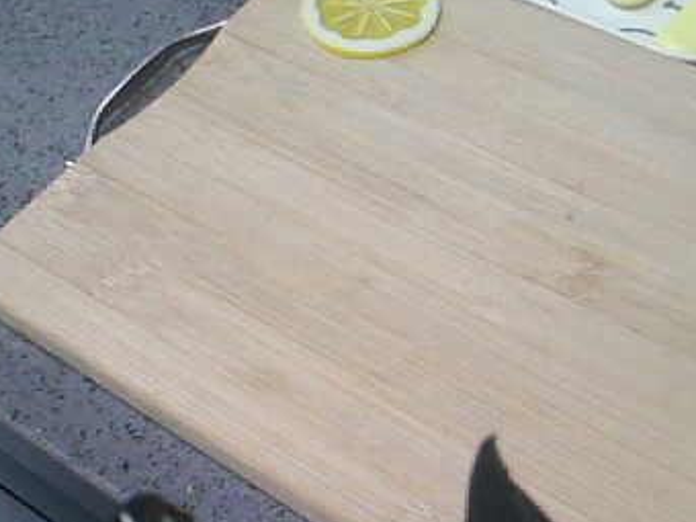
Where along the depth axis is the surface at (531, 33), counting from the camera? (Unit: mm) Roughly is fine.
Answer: 427 millimeters
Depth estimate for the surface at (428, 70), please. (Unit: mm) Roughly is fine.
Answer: 415 millimeters
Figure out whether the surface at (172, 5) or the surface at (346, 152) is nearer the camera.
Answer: The surface at (346, 152)
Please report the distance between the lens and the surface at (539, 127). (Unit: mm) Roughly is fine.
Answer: 395 millimeters
